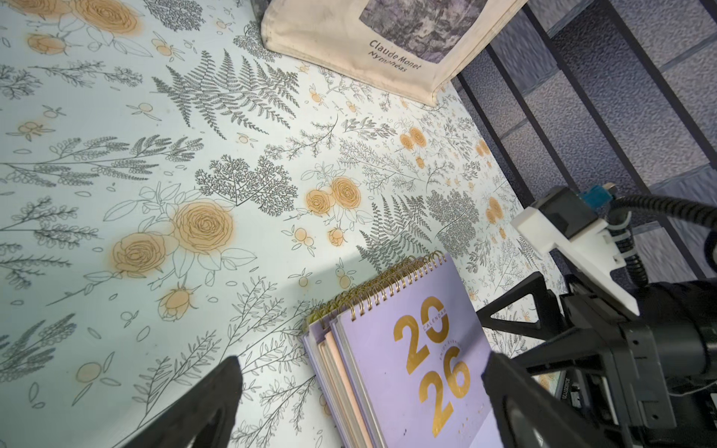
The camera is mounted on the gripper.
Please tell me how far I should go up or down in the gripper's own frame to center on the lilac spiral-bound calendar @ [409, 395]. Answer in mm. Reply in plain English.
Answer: The gripper's vertical error to the lilac spiral-bound calendar @ [409, 395], expressed in its own frame, is 94 mm down.
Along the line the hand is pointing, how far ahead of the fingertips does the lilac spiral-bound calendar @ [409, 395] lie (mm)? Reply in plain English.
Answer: About 44 mm along the axis.
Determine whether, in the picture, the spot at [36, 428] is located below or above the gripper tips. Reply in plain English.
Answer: In the picture, the spot at [36, 428] is below the gripper tips.
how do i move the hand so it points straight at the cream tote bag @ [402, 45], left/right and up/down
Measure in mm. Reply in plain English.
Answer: Move the gripper 57 mm right and 137 mm up.
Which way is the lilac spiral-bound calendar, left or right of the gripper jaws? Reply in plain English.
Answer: I'd say right.
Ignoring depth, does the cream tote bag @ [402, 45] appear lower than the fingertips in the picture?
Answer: No.
